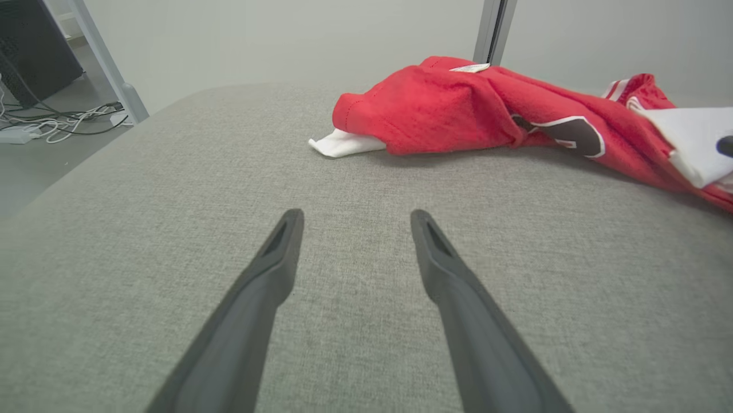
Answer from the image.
<question>Checking: how far is the spot at pixel x=588, y=135 from my camera right now in centimeters? Format: JSON</question>
<answer>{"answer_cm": 19.3}</answer>
<question>Is the spot at pixel x=494, y=242 farther from the camera than the spot at pixel x=424, y=348, or is it the other way around? Format: JSON</question>
<answer>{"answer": "spot at pixel x=494, y=242"}</answer>
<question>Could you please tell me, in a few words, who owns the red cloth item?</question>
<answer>Sorry, the photo can't show that.</answer>
<question>What depth would a depth sensor at the camera report for the spot at pixel x=605, y=234 in centimeters? Format: JSON</question>
<answer>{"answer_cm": 16.8}</answer>
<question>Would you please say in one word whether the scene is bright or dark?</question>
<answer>Bright</answer>
<question>I need to know which of the spot at pixel x=220, y=73 and the garment at pixel x=457, y=109 is farther from the camera. Format: JSON</question>
<answer>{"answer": "spot at pixel x=220, y=73"}</answer>
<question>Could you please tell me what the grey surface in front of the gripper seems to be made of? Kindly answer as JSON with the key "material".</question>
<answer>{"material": "woven fabric"}</answer>
